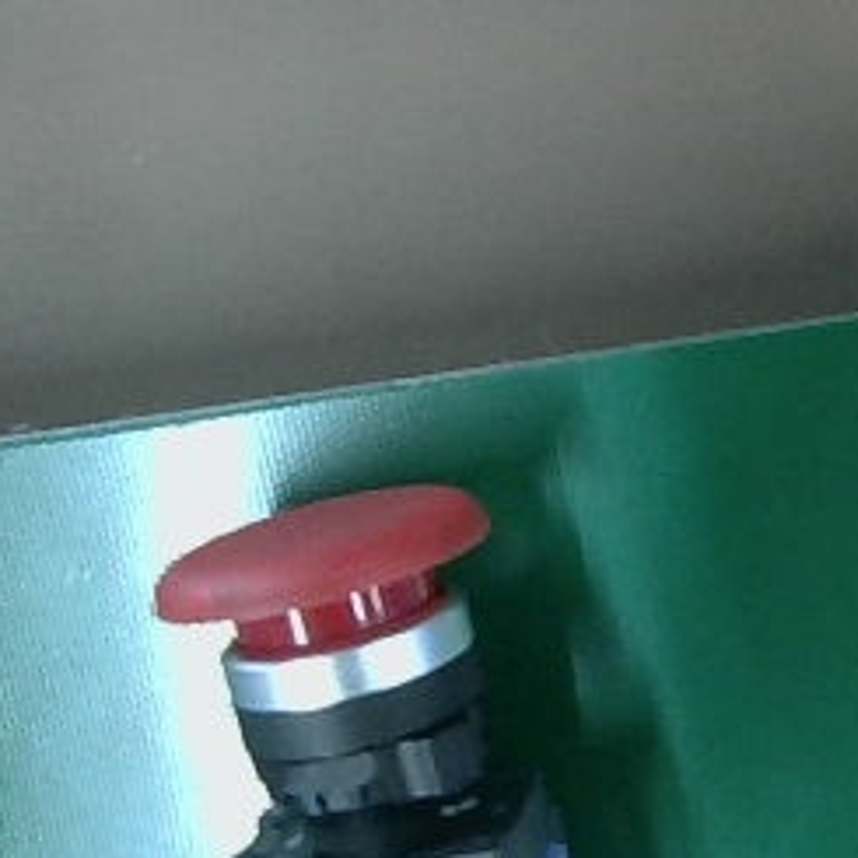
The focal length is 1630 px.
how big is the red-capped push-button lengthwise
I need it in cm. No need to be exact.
4 cm end to end.

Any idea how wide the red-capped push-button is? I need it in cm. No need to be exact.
2 cm, roughly.

